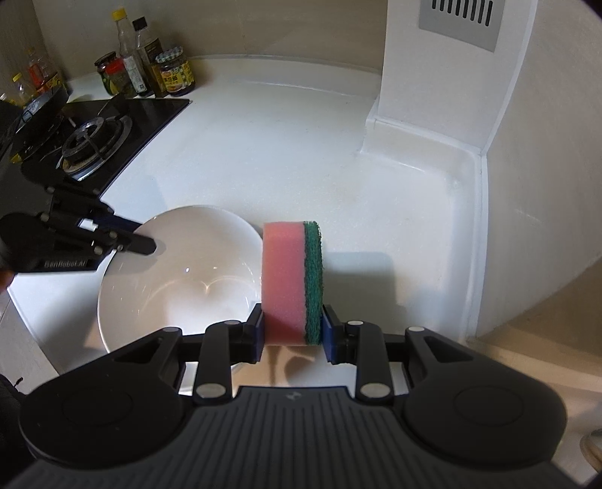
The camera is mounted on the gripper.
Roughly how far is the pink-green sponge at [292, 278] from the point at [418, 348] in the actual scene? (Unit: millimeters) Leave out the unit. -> 76
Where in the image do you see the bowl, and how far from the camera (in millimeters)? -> [181, 278], 261 millimeters
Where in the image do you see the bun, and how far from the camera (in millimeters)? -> No bun visible
